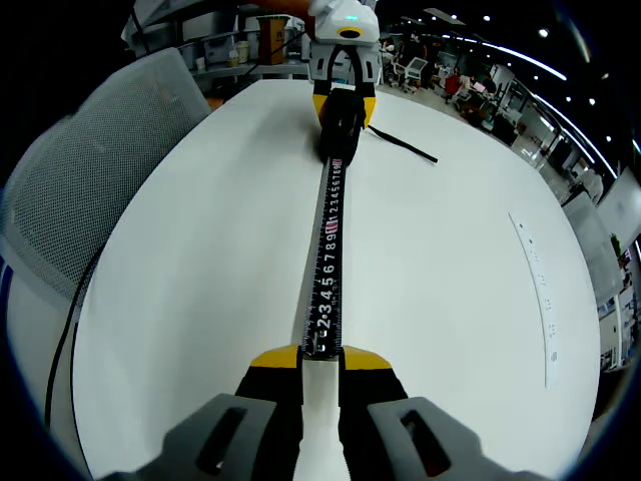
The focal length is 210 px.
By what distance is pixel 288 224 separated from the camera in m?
0.19

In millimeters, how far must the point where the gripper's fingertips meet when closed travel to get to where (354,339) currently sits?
28

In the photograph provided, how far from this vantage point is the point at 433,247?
0.20 metres

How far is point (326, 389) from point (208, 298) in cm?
11.2

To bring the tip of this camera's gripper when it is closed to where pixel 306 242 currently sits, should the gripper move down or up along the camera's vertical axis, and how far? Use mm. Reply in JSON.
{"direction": "up", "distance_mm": 66}

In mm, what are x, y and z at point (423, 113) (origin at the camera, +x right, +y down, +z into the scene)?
(262, -360, 446)

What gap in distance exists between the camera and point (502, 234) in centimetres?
23.8

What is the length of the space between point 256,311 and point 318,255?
0.07 meters

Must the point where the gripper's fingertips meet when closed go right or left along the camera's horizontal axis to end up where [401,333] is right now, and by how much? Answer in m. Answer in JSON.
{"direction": "right", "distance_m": 0.056}

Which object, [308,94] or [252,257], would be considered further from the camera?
[308,94]

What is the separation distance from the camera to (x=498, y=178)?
1.108ft

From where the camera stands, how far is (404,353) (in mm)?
144

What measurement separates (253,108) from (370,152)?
0.823ft

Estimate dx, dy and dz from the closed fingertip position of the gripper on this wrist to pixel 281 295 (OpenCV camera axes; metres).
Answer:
(-0.038, -0.025, 0.032)

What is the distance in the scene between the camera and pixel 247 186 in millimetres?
213

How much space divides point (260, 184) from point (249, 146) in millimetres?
87

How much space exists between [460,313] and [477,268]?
0.07 m

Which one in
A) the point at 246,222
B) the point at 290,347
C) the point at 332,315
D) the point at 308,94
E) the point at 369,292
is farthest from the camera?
the point at 308,94

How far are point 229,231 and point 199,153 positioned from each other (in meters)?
0.16

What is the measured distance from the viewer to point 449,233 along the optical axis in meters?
0.22

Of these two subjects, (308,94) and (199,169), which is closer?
(199,169)

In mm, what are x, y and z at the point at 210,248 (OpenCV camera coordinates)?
(-102, 1, 169)

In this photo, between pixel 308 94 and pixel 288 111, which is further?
pixel 308 94

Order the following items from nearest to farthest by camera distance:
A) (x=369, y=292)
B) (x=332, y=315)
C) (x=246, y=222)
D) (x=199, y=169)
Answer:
(x=332, y=315) → (x=369, y=292) → (x=246, y=222) → (x=199, y=169)

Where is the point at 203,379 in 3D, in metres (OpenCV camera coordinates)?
(-0.089, 0.096, 0.113)

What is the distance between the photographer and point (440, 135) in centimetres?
37.8

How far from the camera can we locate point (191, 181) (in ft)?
0.69
